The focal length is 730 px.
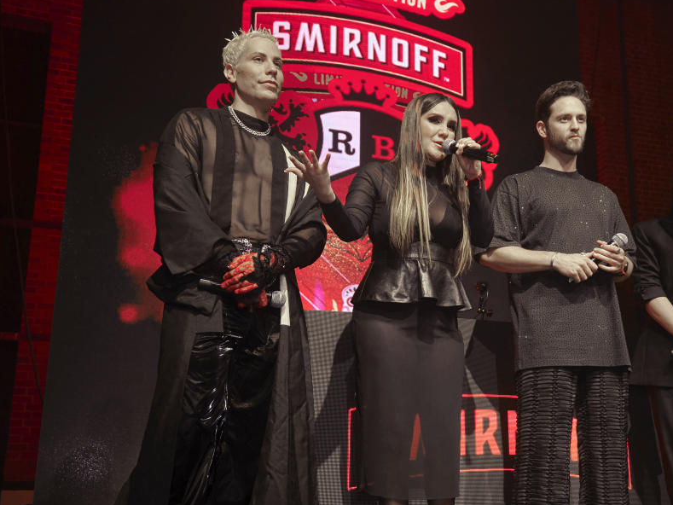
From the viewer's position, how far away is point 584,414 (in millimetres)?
2263

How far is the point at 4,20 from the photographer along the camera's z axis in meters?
6.83

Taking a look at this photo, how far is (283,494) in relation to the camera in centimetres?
192

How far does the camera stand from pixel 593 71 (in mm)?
7319

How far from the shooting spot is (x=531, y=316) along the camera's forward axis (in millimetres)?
2310

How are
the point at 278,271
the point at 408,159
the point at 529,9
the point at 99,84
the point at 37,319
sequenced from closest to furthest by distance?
the point at 278,271
the point at 408,159
the point at 99,84
the point at 529,9
the point at 37,319

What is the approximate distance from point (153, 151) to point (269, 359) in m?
2.15

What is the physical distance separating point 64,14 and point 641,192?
5.74 meters

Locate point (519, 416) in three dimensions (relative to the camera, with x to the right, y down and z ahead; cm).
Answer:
(58, 52, 226)

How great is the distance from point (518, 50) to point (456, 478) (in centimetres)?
321

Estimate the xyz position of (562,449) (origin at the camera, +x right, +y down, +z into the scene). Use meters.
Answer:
(0.70, 0.61, 2.19)

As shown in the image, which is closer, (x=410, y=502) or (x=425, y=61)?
(x=410, y=502)

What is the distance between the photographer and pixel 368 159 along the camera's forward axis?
4.29 m

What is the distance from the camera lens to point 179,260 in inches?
74.9

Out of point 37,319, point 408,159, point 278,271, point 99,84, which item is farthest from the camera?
point 37,319

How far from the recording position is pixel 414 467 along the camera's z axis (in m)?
2.11

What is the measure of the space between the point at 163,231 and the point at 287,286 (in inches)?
14.3

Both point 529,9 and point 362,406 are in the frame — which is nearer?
point 362,406

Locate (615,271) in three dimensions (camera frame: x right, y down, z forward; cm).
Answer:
(91, 6, 230)

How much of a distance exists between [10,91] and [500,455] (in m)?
6.07

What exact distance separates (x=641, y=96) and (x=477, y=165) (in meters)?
6.18

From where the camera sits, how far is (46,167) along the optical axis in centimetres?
668

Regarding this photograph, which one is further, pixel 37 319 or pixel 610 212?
pixel 37 319
